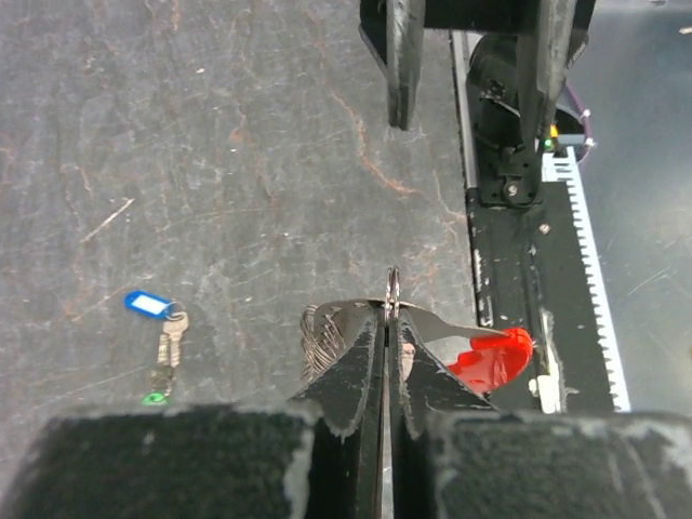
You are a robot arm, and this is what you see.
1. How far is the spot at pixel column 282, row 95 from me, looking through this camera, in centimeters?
59 centimeters or so.
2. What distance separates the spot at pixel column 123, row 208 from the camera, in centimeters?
Approximately 54 centimeters.
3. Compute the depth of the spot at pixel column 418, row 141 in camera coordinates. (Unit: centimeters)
It's about 55 centimeters away.
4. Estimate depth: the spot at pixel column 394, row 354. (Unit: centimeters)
Somewhere near 11 centimeters.
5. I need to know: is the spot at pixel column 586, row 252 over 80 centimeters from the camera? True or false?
false
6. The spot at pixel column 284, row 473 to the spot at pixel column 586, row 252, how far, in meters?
Looks like 0.50 meters.
